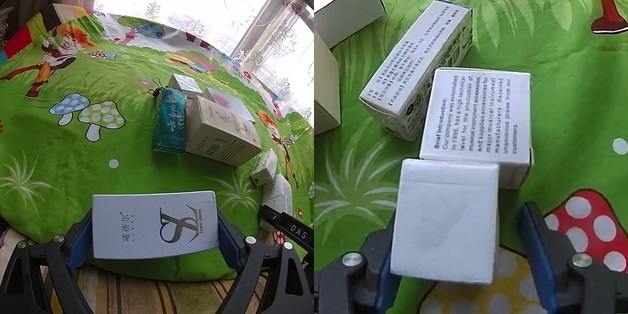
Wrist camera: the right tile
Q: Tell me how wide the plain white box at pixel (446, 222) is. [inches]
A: Maybe 1.3 in.
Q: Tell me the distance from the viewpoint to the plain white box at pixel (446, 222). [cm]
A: Somewhere near 8.2 cm.
